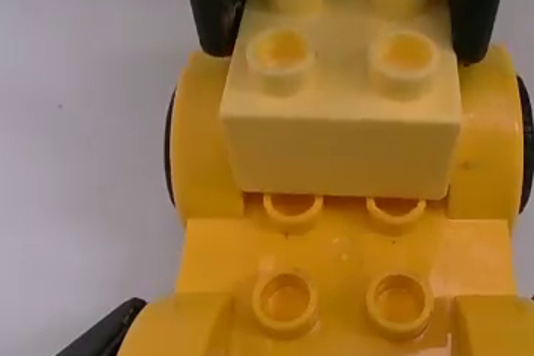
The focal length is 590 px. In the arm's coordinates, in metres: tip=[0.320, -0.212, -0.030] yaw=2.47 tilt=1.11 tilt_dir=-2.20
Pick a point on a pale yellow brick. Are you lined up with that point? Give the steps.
Pale yellow brick: at (341, 128)
Spot straight below the gripper: (347, 329)
Error right in the image ~ 0.003 m
Error up in the image ~ 0.016 m
Image right, in the arm's axes = (cos(yaw), sin(yaw)) = (cos(2.47), sin(2.47)) = (-0.783, 0.622)
Image up, in the arm's axes = (-sin(yaw), cos(yaw)) = (-0.622, -0.783)
Move = error right * image right + error up * image up = 0.003 * (-0.783, 0.622) + 0.016 * (-0.622, -0.783) = (-0.012, -0.011) m
Goal = tip + move = (0.320, -0.212) + (-0.012, -0.011) = (0.308, -0.223) m
Length of the move = sqrt((-0.012)**2 + (-0.011)**2) = 0.016 m
Lined up (within 0.02 m)? 0.016 < 0.02, so yes
